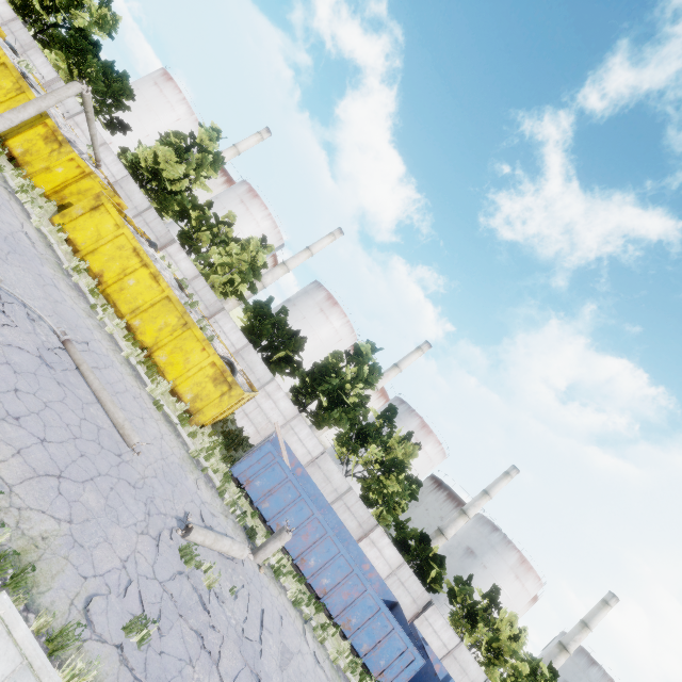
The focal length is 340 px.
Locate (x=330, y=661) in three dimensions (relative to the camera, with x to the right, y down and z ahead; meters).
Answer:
(-0.37, 11.61, 12.36)

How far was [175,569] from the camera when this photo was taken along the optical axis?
26.2ft

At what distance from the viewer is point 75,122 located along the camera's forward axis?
78.3 feet

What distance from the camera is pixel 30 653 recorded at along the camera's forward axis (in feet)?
14.4

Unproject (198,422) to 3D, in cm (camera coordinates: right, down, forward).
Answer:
(-622, 356, 1490)

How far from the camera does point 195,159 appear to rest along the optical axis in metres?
27.2

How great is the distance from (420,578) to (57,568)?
2725 centimetres

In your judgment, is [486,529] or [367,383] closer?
[367,383]

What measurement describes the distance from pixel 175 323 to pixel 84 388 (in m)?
6.36

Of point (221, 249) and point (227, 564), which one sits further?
point (221, 249)

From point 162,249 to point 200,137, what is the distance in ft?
33.2

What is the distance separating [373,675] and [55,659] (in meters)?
14.9

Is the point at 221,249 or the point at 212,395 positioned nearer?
the point at 212,395

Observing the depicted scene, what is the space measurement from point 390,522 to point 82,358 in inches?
1009

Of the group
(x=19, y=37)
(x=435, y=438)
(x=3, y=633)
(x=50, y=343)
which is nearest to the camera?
(x=3, y=633)

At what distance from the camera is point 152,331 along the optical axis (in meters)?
15.3

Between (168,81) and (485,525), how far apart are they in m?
90.7

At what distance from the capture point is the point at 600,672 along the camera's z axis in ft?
172

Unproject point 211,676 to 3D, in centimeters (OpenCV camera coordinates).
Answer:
(-264, 683, 695)

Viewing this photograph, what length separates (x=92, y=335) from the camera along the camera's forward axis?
12.0 m

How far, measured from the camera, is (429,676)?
51.0 feet

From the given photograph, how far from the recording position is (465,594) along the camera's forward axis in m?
26.2

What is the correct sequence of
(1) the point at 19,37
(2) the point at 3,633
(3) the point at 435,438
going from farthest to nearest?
(3) the point at 435,438 → (1) the point at 19,37 → (2) the point at 3,633
